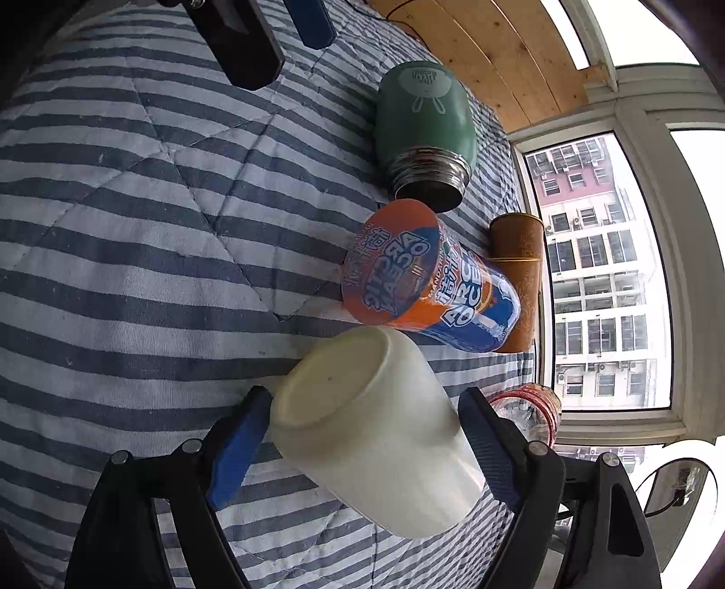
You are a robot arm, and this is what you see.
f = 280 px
sensor-to-surface at column 467, row 200 distance: 281 mm
foreground pick, the surface at column 431, row 356 vs the surface at column 491, row 321: the surface at column 491, row 321
the surface at column 431, row 356 to the surface at column 467, row 200 dist: 188 mm
measured depth of the surface at column 341, row 358: 108 mm
point-to-point distance the surface at column 184, row 301–the surface at column 341, row 358: 69 mm
the surface at column 184, row 301 rearward offset from the surface at column 155, row 476: 43 mm
